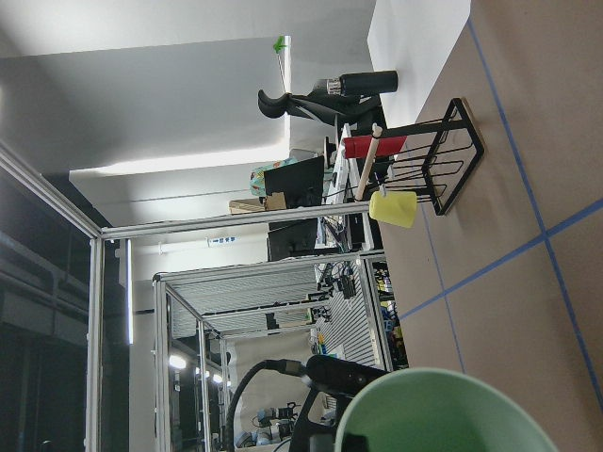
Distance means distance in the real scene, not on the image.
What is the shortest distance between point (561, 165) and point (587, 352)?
24.5 cm

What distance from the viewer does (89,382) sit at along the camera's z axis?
4.244 ft

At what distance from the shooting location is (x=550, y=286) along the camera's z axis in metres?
0.61

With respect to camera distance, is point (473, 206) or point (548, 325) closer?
point (548, 325)

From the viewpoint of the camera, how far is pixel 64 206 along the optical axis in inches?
46.48

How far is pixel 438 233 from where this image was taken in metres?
0.99

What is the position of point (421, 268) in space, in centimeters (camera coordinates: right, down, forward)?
(30.8, 11.5, 111.7)

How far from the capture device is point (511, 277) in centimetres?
71.2

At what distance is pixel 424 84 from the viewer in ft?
3.97

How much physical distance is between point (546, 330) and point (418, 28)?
90.1 cm

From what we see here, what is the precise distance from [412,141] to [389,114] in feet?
1.62

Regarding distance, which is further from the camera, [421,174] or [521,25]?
[421,174]

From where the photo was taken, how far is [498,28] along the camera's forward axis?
660 millimetres

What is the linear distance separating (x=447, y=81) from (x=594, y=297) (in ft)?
1.63

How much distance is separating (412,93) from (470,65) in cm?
55.9

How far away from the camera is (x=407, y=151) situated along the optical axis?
3.598ft

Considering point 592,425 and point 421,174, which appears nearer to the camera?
point 592,425

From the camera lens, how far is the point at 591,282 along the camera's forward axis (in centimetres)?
53.6

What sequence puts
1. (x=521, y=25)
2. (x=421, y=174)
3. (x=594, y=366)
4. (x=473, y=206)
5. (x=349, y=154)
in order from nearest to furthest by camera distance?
(x=594, y=366), (x=521, y=25), (x=473, y=206), (x=421, y=174), (x=349, y=154)

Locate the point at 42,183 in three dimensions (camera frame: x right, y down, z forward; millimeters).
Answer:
(-645, -103, 1082)

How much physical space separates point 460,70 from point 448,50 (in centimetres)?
29.2

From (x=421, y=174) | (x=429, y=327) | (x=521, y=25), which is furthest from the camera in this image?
(x=429, y=327)

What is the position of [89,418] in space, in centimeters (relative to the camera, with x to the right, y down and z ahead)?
(-62.3, 57.1, 127.1)
